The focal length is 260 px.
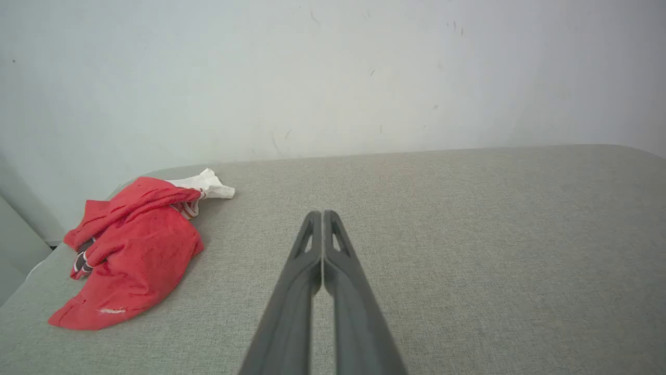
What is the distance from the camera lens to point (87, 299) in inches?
9.49

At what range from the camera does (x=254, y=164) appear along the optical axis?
1.635 feet

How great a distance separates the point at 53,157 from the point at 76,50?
325mm

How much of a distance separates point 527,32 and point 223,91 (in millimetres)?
662

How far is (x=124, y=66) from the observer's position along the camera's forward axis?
0.524 m

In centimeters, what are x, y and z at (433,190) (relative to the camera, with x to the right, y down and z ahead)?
(14.6, -1.3, 36.8)

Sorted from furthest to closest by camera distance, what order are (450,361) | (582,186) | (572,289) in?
(582,186)
(572,289)
(450,361)

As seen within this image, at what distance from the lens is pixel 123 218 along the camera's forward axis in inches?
11.37

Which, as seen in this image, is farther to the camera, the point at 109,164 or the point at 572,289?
the point at 109,164

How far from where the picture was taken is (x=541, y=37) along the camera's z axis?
0.513 metres

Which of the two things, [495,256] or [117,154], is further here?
[117,154]

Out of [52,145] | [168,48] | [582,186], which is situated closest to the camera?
[582,186]

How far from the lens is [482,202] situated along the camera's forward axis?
340mm

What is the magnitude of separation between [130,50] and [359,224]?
23.47 inches

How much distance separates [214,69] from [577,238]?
676mm

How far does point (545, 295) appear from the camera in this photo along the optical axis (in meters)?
0.233

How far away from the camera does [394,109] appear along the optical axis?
1.972ft

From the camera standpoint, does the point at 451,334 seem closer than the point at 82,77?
Yes

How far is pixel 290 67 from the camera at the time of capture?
1.773ft

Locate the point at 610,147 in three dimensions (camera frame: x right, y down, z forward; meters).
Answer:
(0.569, -0.107, 0.492)

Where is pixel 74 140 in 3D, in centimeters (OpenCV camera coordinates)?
(-65.7, -14.9, 61.8)

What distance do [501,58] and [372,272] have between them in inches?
22.58

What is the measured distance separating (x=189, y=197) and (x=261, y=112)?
34.9 centimetres
